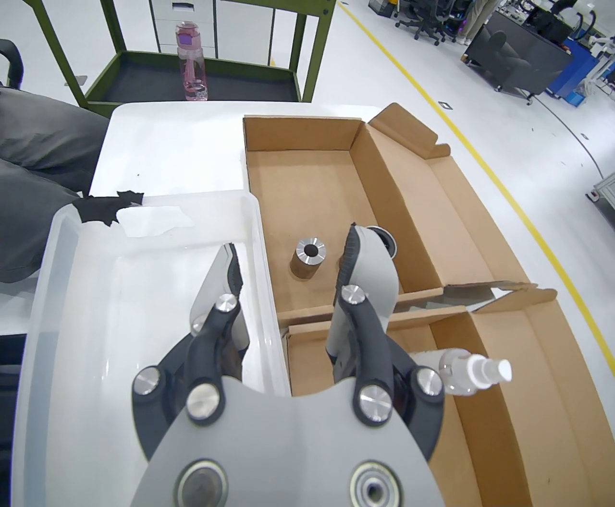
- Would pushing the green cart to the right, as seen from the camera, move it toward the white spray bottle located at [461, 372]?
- Yes
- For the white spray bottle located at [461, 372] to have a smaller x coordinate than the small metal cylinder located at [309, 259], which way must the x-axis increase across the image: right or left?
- Left
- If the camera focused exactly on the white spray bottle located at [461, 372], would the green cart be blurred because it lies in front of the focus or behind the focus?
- Behind the focus
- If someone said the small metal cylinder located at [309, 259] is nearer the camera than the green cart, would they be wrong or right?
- Right
